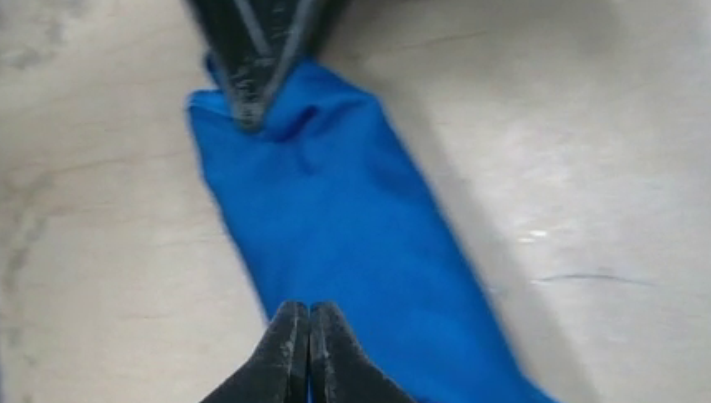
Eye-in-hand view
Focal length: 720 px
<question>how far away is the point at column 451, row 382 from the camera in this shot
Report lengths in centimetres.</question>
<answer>23.0 cm</answer>
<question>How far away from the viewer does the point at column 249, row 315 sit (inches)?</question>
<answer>11.5 in</answer>
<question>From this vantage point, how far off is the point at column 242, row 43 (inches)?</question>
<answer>11.2 in</answer>
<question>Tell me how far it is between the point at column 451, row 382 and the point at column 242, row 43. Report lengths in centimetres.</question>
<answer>15.1 cm</answer>
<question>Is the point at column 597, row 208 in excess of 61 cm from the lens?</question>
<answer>Nope</answer>
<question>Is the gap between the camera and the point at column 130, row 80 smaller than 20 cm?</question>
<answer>Nope</answer>
